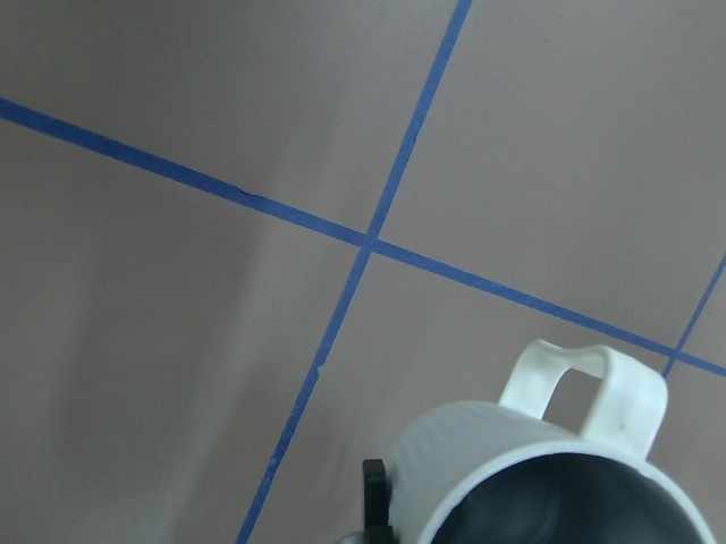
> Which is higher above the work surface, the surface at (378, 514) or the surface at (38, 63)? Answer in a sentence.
Of the surface at (378, 514) and the surface at (38, 63), the surface at (378, 514) is higher.
